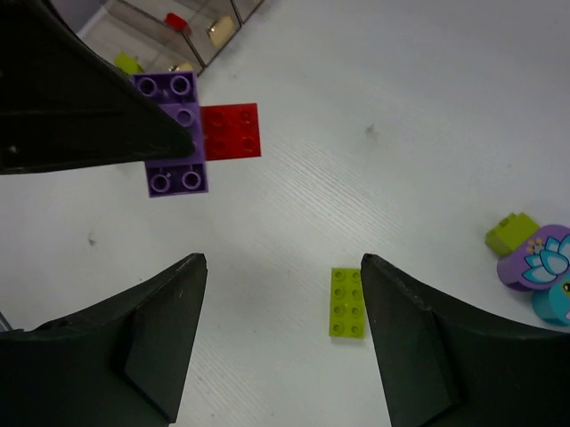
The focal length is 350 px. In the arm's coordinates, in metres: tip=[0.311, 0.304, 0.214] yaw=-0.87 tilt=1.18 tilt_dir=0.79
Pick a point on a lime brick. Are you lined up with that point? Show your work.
Lime brick: at (347, 302)
Where the gripper would land, going straight down: (327, 298)
Gap right in the image ≈ 0.018 m
Gap up in the image ≈ -0.005 m
Image right, in the arm's axes = (cos(yaw), sin(yaw)) = (cos(-0.87), sin(-0.87)) = (0.645, -0.764)
Image up, in the arm's axes = (-sin(yaw), cos(yaw)) = (0.764, 0.645)
Move = gap right × image right + gap up × image up = 0.018 × (0.645, -0.764) + (-0.005) × (0.764, 0.645) = (0.008, -0.017) m
Target = tip + move = (0.311, 0.304) + (0.008, -0.017) = (0.319, 0.287) m
Distance to move = √(0.008² + (-0.017)²) = 0.019 m
Lined up (within 0.02 m)? 0.019 < 0.02, so yes
